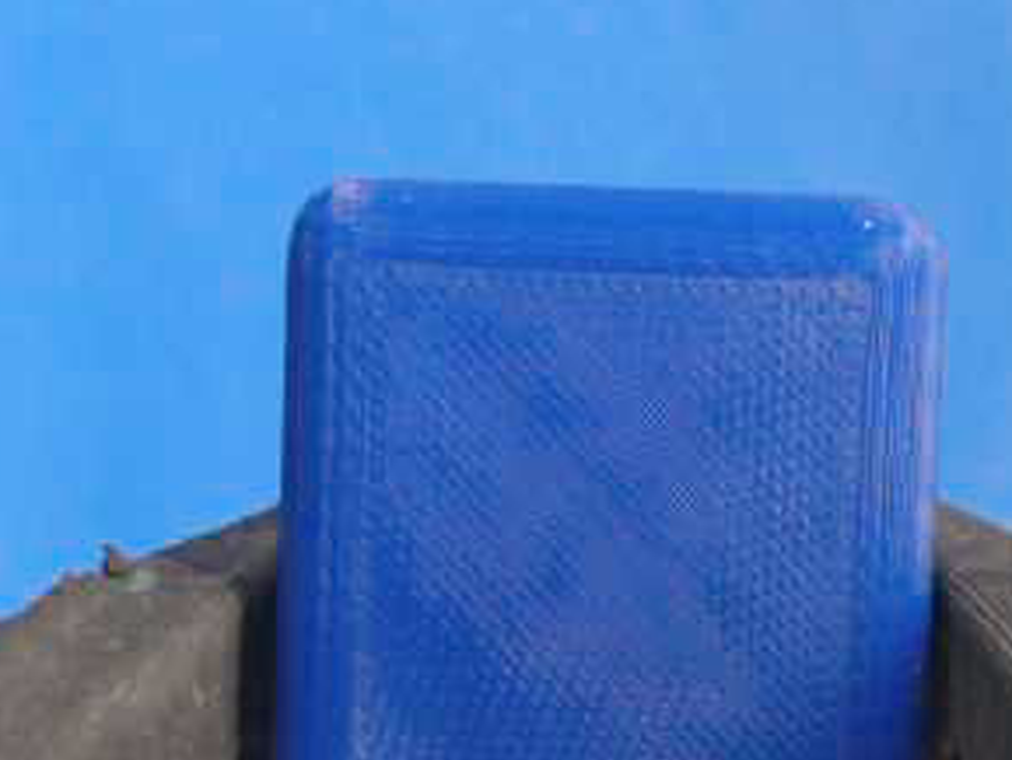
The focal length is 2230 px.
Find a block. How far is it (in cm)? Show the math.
Position in the image: (607, 502)
Edge pixels: (280, 514), (928, 536)
Apparent span = sqrt((928 - 280)**2 + (536 - 514)**2) = 648 px
Actual span ~ 3.8 cm
Distance = focal length * actual span / apparent span = 2230 * 3.8 / 648 = 13.1 cm
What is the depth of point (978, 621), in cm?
12.8
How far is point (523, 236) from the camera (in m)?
0.129
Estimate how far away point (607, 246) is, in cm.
12.9
